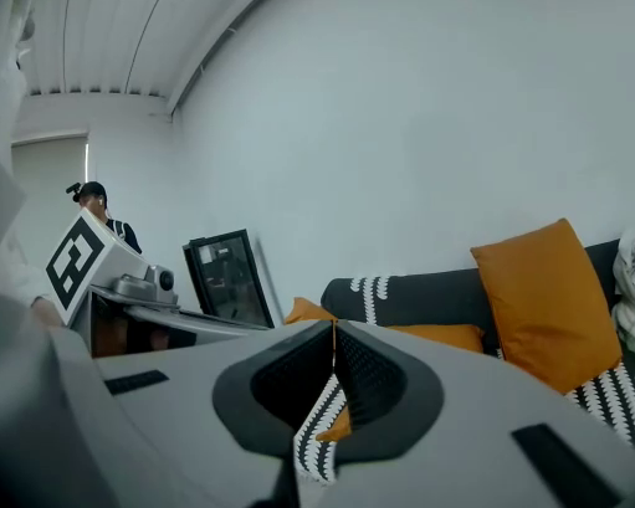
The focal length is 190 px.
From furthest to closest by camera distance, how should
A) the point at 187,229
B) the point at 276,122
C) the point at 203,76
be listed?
1. the point at 187,229
2. the point at 203,76
3. the point at 276,122

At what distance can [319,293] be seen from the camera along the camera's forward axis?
43.02 inches

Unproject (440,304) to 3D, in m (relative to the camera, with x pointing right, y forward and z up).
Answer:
(0.455, 0.617, -0.204)

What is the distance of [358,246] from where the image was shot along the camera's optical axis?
859mm

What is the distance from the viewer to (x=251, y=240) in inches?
52.84

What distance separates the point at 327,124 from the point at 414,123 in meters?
0.403

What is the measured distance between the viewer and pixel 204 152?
144.7cm

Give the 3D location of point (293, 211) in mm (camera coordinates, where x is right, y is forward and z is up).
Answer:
(-134, 1030, 234)

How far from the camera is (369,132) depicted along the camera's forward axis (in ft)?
2.178

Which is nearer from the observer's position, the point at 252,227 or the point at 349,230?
the point at 349,230

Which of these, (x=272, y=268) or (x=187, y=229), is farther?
(x=187, y=229)

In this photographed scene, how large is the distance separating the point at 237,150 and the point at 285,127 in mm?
476

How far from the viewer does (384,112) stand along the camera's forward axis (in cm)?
59.9

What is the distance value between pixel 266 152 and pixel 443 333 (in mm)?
1237

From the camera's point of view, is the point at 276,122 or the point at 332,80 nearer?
the point at 332,80

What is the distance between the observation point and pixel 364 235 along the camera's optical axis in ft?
2.703

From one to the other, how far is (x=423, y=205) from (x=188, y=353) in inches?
30.15

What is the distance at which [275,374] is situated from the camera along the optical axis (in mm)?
65

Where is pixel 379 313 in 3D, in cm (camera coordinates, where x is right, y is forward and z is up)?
(26.2, 77.5, -26.2)

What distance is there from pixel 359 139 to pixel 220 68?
1.552 metres

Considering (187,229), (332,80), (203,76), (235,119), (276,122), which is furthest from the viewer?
(187,229)

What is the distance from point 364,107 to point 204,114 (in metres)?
1.582

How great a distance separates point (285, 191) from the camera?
1.025 meters
